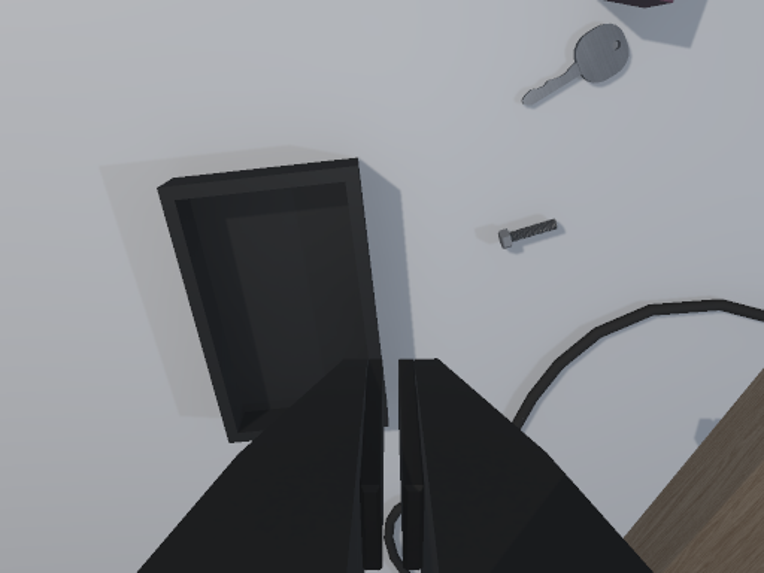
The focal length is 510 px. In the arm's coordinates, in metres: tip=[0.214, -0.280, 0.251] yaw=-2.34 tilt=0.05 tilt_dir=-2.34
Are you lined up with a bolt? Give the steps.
Bolt: pixel (525, 232)
Where the gripper would land: (371, 165)
Error right in the picture ~ 0.079 m
Error up in the picture ~ -0.035 m
Picture right, in the arm's axes = (cos(yaw), sin(yaw)) = (cos(-2.34), sin(-2.34)) = (-0.696, -0.718)
Picture up, in the arm's axes = (-sin(yaw), cos(yaw)) = (0.718, -0.696)
Move = error right * picture right + error up * picture up = 0.079 * (-0.696, -0.718) + (-0.035) * (0.718, -0.696) = (-0.080, -0.032) m
Goal = tip + move = (0.214, -0.280) + (-0.080, -0.032) = (0.134, -0.312) m
Length of the move = sqrt((-0.080)**2 + (-0.032)**2) = 0.086 m
Lined up (within 0.02 m)? 0.086 >= 0.02, so no
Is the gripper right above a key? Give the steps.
Key: pixel (588, 60)
Where the gripper would land: (371, 165)
Error right in the picture ~ 0.101 m
Error up in the picture ~ 0.046 m
Picture right, in the arm's axes = (cos(yaw), sin(yaw)) = (cos(-2.34), sin(-2.34)) = (-0.696, -0.718)
Picture up, in the arm's axes = (-sin(yaw), cos(yaw)) = (0.718, -0.696)
Move = error right * picture right + error up * picture up = 0.101 * (-0.696, -0.718) + 0.046 * (0.718, -0.696) = (-0.037, -0.105) m
Goal = tip + move = (0.214, -0.280) + (-0.037, -0.105) = (0.177, -0.385) m
Length of the move = sqrt((-0.037)**2 + (-0.105)**2) = 0.111 m
Lined up (within 0.02 m)? 0.111 >= 0.02, so no
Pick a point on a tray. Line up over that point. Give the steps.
Tray: pixel (273, 281)
Where the gripper would land: (371, 165)
Error right in the picture ~ -0.054 m
Error up in the picture ~ -0.059 m
Picture right, in the arm's axes = (cos(yaw), sin(yaw)) = (cos(-2.34), sin(-2.34)) = (-0.696, -0.718)
Picture up, in the arm's axes = (-sin(yaw), cos(yaw)) = (0.718, -0.696)
Move = error right * picture right + error up * picture up = -0.054 * (-0.696, -0.718) + (-0.059) * (0.718, -0.696) = (-0.005, 0.080) m
Goal = tip + move = (0.214, -0.280) + (-0.005, 0.080) = (0.209, -0.200) m
Length of the move = sqrt((-0.005)**2 + 0.080**2) = 0.080 m
Lined up to begin with (within 0.02 m)? 0.080 >= 0.02, so no
